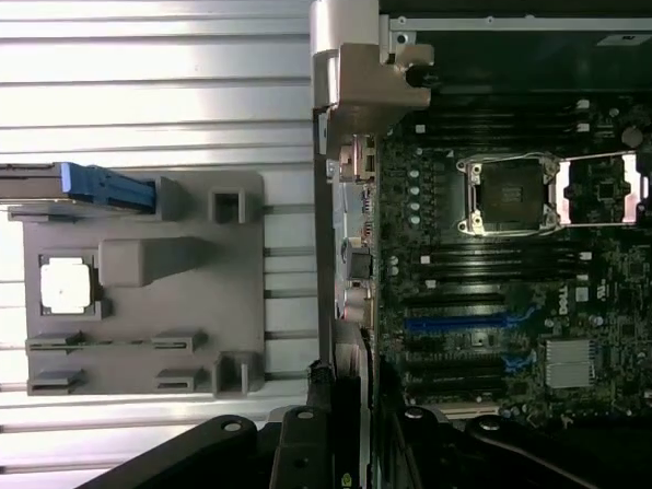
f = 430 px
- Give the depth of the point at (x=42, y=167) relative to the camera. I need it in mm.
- Somewhere near 249 mm.
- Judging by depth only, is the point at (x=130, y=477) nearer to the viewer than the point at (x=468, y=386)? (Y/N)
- Y
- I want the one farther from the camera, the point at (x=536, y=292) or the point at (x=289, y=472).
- The point at (x=536, y=292), by depth.
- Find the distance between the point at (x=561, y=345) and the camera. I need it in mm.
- The depth is 390 mm.
